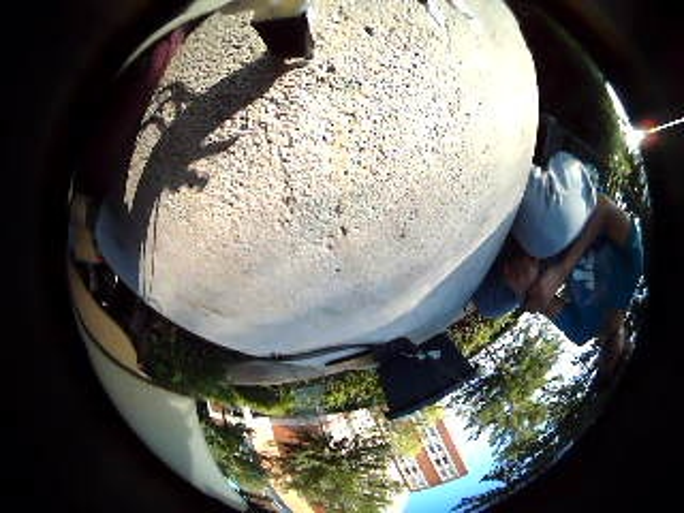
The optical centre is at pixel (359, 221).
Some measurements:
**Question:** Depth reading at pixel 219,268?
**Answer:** 9.6cm

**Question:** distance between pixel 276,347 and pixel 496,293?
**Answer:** 55.2cm

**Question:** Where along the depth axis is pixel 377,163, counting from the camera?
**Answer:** 8.8cm

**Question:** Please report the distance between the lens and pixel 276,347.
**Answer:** 22.2cm

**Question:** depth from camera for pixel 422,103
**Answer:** 7.2cm

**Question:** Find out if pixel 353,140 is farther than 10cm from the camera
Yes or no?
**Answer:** no

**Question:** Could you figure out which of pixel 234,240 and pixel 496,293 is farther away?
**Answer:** pixel 496,293

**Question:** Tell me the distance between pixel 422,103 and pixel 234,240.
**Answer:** 14.3cm

